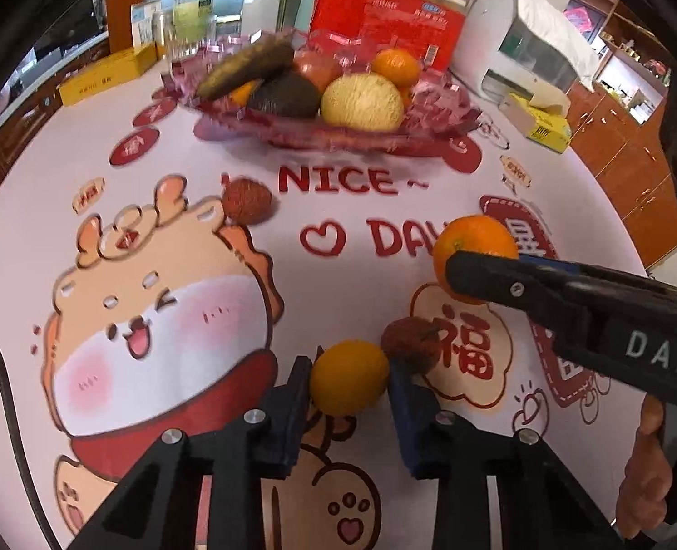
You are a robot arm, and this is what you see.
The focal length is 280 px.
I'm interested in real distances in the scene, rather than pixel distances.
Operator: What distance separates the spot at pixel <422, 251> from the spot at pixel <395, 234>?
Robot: Measured in 3D, the distance from the spot at pixel <422, 251> to the spot at pixel <395, 234> is 2.2 cm.
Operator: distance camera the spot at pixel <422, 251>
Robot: The spot at pixel <422, 251> is at a depth of 19.0 cm.
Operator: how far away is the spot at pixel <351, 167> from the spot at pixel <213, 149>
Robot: Straight-line distance, the spot at pixel <213, 149> to the spot at pixel <351, 167>: 12.0 cm.
